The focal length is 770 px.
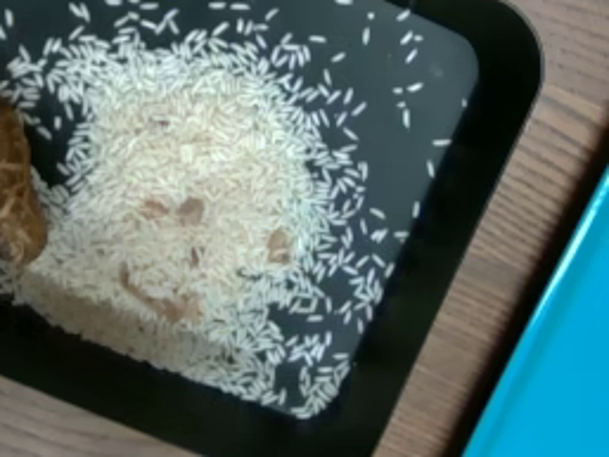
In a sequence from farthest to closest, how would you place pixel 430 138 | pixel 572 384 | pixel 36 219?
pixel 572 384 > pixel 430 138 > pixel 36 219

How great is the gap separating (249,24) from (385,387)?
146 millimetres

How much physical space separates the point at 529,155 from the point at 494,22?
6.0 cm

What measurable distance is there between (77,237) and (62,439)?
85 millimetres

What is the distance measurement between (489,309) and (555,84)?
3.66 inches

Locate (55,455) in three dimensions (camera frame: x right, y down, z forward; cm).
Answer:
(-10.1, 9.1, 31.6)

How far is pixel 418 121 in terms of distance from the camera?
0.297 metres

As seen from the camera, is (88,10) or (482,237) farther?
(482,237)

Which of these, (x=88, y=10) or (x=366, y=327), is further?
(x=366, y=327)

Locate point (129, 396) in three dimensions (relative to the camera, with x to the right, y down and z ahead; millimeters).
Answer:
(-67, 63, 298)

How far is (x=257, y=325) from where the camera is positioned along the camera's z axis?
1.004ft

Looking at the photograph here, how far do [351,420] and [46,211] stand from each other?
0.468ft

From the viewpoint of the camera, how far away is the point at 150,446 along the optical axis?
0.318 m

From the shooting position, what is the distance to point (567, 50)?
0.298 metres

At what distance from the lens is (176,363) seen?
1.007ft

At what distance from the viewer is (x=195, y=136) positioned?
28.9 centimetres

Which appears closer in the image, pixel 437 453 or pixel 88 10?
pixel 88 10

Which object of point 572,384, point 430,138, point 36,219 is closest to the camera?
point 36,219

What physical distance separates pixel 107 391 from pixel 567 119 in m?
0.206

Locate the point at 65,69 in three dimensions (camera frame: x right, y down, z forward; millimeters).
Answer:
(-90, -60, 283)

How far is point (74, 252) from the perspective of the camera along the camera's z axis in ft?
0.966

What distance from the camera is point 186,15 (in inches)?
11.11

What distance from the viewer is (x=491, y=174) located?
27.6 centimetres
